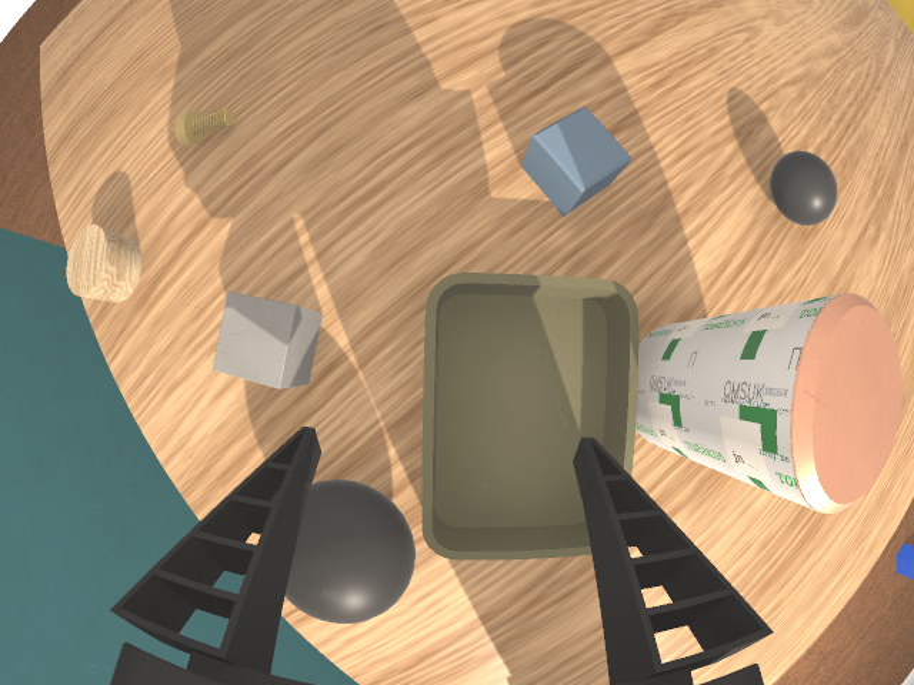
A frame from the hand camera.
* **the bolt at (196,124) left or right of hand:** left
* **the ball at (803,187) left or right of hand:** right
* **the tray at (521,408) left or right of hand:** right
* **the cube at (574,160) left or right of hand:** right
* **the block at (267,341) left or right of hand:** left
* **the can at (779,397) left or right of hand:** right
